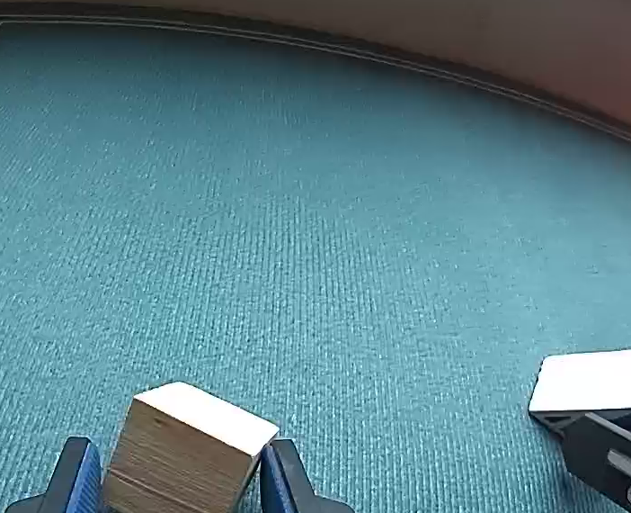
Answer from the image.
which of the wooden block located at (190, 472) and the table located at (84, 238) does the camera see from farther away The table.
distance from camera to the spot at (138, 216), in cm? 19.4cm.
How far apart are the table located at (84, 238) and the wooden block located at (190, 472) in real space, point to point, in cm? 10.3cm.
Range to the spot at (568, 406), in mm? 165mm.
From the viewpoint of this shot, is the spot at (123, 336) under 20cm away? Yes.
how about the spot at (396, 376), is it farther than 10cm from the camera Yes.
